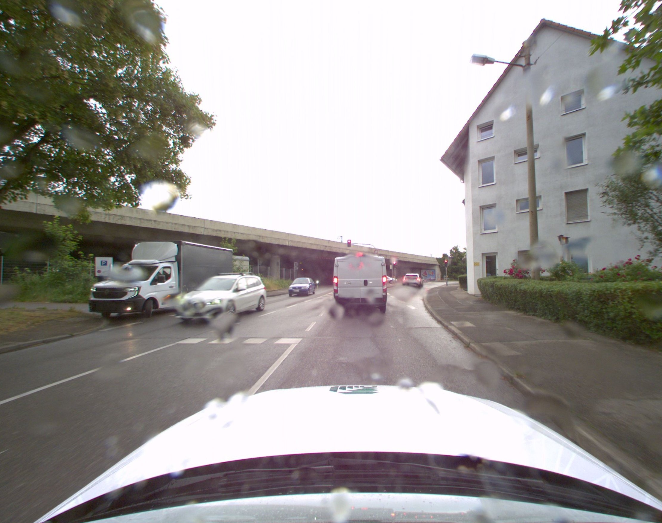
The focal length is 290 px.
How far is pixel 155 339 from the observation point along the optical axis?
24.0 feet

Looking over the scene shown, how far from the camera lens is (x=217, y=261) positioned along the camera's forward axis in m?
16.8

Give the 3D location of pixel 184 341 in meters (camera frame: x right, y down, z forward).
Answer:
(-3.41, 1.87, 6.94)

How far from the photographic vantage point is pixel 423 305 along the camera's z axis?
44.4ft

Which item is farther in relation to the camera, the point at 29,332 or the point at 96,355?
the point at 29,332

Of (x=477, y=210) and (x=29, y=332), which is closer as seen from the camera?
(x=29, y=332)

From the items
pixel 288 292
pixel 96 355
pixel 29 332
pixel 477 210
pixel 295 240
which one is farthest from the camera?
pixel 295 240

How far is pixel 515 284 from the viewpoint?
9214mm

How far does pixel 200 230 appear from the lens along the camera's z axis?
32937mm

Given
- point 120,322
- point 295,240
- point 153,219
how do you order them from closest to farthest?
1. point 120,322
2. point 153,219
3. point 295,240

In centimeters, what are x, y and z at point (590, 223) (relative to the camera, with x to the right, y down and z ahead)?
(1229, -175, 1304)

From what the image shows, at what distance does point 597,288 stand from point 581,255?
415 inches

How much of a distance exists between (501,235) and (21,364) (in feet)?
60.4

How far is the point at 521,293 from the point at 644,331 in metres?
4.31

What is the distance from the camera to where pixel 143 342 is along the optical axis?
7206mm

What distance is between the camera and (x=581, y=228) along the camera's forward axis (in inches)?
522

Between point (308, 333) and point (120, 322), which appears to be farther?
point (120, 322)

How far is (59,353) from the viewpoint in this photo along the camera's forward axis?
633 centimetres

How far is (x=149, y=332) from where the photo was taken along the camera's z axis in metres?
8.28

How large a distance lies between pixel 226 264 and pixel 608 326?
1711cm

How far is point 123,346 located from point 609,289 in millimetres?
10221

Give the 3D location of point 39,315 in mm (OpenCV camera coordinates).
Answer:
(-9975, 1874, 10591)

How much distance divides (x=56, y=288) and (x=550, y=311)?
24.5 meters
